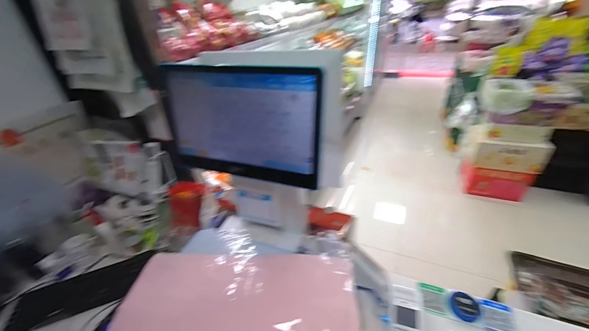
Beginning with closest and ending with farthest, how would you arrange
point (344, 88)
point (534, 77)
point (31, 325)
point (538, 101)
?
point (31, 325)
point (538, 101)
point (534, 77)
point (344, 88)

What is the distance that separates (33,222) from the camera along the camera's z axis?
2.555 feet

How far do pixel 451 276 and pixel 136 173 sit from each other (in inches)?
71.36

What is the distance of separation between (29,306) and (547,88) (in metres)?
2.519

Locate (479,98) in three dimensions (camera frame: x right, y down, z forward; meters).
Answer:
(1.355, -0.492, 1.892)

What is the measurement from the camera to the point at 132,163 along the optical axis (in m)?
0.878

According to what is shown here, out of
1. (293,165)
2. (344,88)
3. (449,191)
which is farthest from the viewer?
(344,88)

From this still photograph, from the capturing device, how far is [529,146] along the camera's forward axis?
5.535 feet

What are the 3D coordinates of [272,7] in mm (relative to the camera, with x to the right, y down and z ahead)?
(-138, -1013, 1652)

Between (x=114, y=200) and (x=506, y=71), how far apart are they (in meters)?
2.582

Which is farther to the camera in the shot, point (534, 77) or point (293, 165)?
point (534, 77)

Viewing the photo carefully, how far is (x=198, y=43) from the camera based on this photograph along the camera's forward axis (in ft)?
3.421

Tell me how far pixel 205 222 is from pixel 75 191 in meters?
0.506

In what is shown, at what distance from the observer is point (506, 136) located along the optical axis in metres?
1.715

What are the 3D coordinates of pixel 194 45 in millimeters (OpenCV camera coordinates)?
(-405, -485, 1043)

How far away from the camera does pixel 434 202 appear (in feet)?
7.466

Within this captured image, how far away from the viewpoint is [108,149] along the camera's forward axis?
2.826 feet

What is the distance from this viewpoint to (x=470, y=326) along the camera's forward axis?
628 millimetres

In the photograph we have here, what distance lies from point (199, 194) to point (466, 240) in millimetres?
2195

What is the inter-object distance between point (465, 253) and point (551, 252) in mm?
551

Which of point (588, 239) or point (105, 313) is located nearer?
point (105, 313)

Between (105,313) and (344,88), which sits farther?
(344,88)

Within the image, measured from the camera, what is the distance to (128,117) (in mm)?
766
